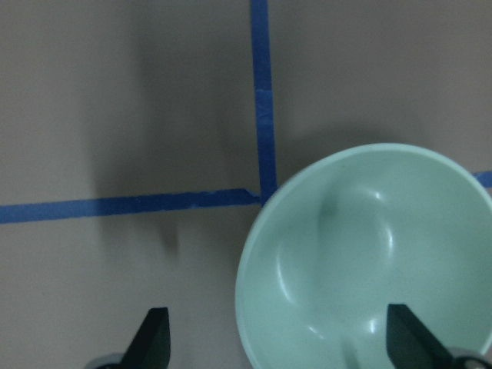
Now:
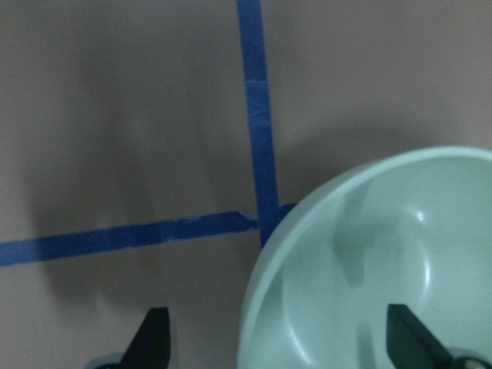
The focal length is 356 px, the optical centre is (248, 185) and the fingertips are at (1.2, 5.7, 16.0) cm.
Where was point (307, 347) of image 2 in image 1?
[295, 299]
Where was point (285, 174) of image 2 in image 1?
[282, 162]
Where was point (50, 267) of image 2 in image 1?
[105, 221]
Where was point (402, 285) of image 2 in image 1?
[370, 254]
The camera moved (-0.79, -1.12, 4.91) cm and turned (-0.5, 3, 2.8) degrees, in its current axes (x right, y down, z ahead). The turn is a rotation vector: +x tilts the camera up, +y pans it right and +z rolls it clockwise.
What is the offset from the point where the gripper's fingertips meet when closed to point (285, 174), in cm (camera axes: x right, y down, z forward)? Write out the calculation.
Match in image 1: (282, 162)
Lens distortion: small
With the camera's turn undone = (282, 162) rotated by (0.5, -3, -2.8) degrees = (262, 158)
Disparity in x = 262 - 285 = -23 px
Pixels from centre = 262 - 248 = 14 px
Depth = (focal length * move right - pixels from centre * move ahead) / disparity = (356 * (-0.79) - 14 * 4.91) / (-23) = (-281.24 - 68.74) / (-23) = -349.98 / (-23) = 15.2 cm
Right of the camera = (x - centre x) * depth / focal length = (285 - 248) * 15.2 / 356 = 1.6 cm
Down from the camera = (y - centre y) * depth / focal length = (174 - 185) * 15.2 / 356 = -0.5 cm
Offset = (right, down, depth) - fingertips = (1.6, -0.5, 15.2) - (1.2, 5.7, 16.0) = (0.4, -6.2, -0.8) cm
Is that point where the fingertips would close? no
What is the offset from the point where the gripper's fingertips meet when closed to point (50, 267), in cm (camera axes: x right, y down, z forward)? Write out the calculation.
Match in image 1: (105, 221)
Lens distortion: small
With the camera's turn undone = (105, 221) rotated by (0.5, -3, -2.8) degrees = (85, 226)
Disparity in y = 226 - 267 = -41 px
Pixels from centre = 226 - 185 = 41 px
Depth = (focal length * move down - pixels from centre * move ahead) / disparity = (356 * (-1.12) - 41 * 4.91) / (-41) = (-398.72 - 201.31) / (-41) = -600.03 / (-41) = 14.6 cm
Right of the camera = (x - centre x) * depth / focal length = (50 - 248) * 14.6 / 356 = -8.1 cm
Down from the camera = (y - centre y) * depth / focal length = (267 - 185) * 14.6 / 356 = 3.4 cm
Offset = (right, down, depth) - fingertips = (-8.1, 3.4, 14.6) - (1.2, 5.7, 16.0) = (-9.3, -2.3, -1.4) cm
Is that point where the fingertips would close? no
